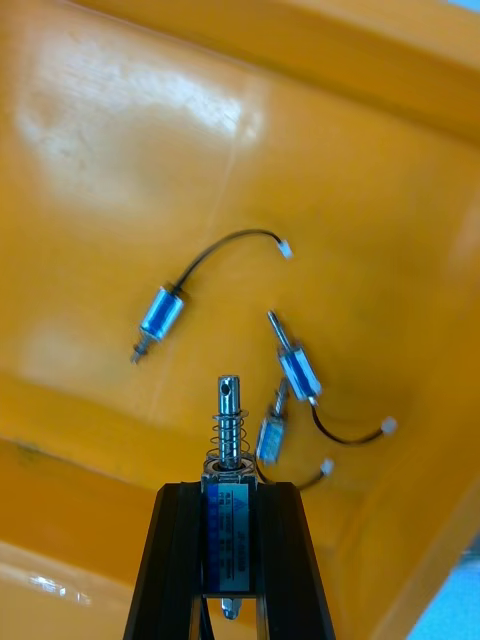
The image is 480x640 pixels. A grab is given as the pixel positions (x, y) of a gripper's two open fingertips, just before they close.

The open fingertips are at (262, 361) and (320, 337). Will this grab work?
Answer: Yes

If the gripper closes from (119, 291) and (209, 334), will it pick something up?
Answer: Yes

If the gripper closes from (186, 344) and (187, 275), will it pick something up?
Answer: No

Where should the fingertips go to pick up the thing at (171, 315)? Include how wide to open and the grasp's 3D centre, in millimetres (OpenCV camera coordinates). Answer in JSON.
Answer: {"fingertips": [[140, 290], [194, 324]], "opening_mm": 37, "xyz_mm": [-37, -1, 231]}

